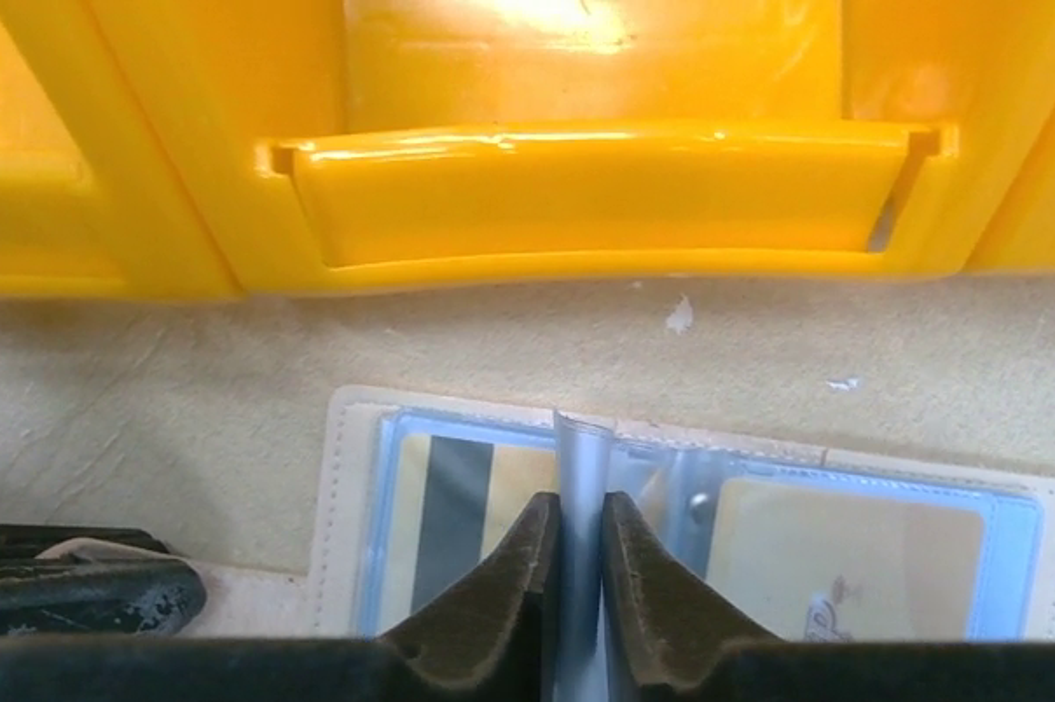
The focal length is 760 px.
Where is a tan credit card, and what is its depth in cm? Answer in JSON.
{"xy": [839, 566], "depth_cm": 16.2}
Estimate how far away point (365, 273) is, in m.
0.121
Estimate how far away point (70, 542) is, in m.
0.143
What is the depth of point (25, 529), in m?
0.138
